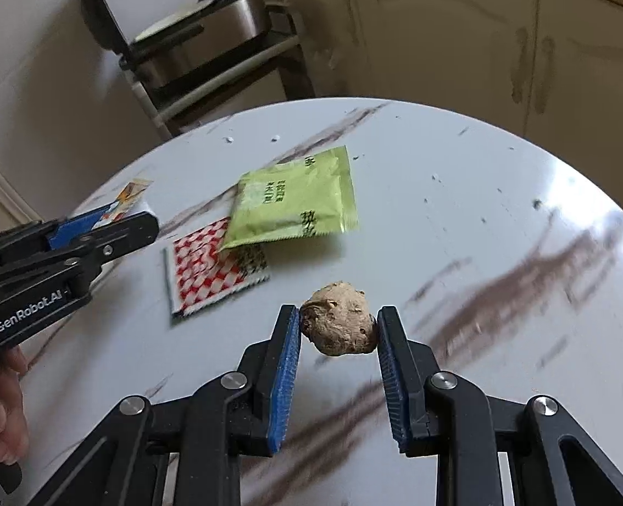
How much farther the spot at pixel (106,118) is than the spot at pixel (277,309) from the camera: 71.0 centimetres.
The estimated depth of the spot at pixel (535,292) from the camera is 14.3 centimetres.
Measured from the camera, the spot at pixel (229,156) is 27.3 centimetres away.
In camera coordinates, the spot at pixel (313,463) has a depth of 13.2 centimetres.
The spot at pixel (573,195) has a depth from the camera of 16.3 centimetres.
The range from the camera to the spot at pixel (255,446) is 7.0 centimetres.
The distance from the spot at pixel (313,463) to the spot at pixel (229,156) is 23.7 centimetres.
